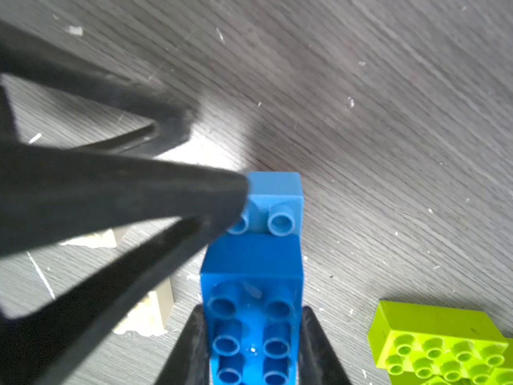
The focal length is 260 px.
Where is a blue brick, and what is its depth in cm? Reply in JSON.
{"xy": [250, 269], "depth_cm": 7.5}
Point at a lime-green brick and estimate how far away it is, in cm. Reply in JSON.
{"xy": [426, 340], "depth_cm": 13.8}
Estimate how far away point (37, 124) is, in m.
0.12
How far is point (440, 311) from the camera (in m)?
0.15
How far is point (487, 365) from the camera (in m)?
0.14
